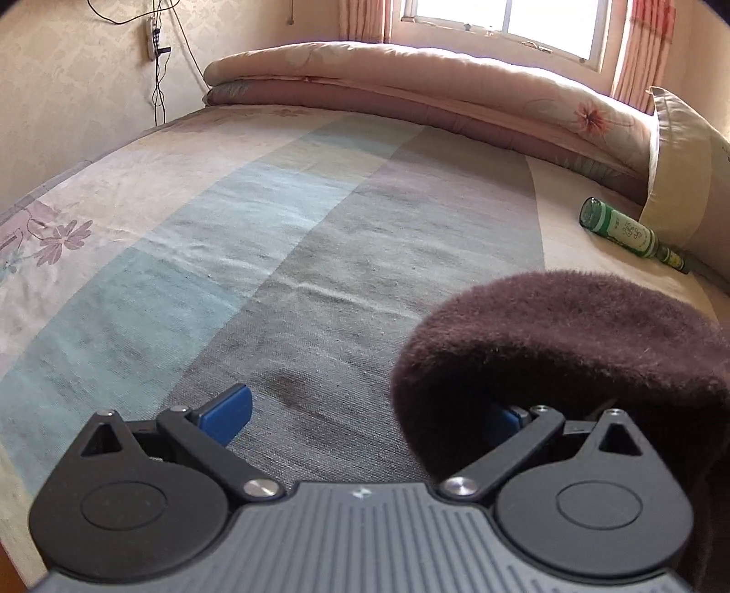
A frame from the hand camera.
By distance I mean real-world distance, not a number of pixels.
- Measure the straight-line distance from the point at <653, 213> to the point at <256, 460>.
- around 71.1 centimeters
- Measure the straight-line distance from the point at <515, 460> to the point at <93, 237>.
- around 49.0 centimeters
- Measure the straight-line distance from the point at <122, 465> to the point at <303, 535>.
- around 5.0 centimeters
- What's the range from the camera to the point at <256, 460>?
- around 18.3 centimeters
